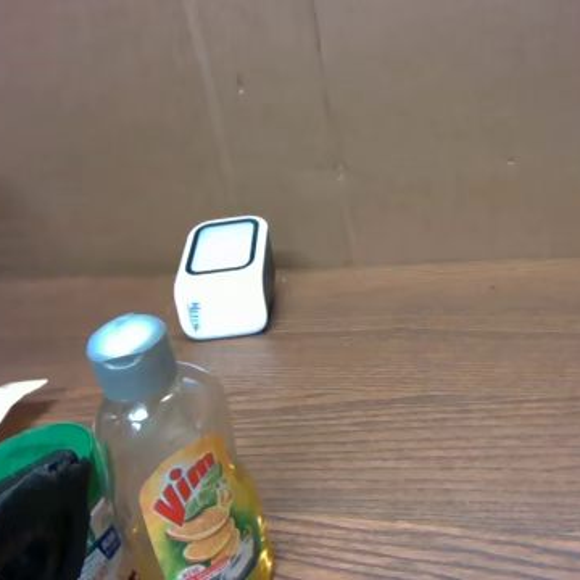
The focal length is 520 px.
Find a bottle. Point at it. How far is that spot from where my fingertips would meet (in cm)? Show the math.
Where the fingertips would meet: pixel (360, 479), depth: about 9.5 cm
Bottle: pixel (178, 485), depth: about 22.6 cm
Ahead = object depth - fingertip depth = 22.6 - 9.5 = 13.1 cm
Right of the fingertips: about -7.9 cm
Down from the fingertips: about 5.1 cm
Straight-line distance = sqrt(ahead^2 + right^2 + down^2) = sqrt(13.1^2 + (-7.9)^2 + 5.1^2) = 16.1 cm
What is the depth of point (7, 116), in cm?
67.1
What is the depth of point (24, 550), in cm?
7.7
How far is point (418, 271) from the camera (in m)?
0.619
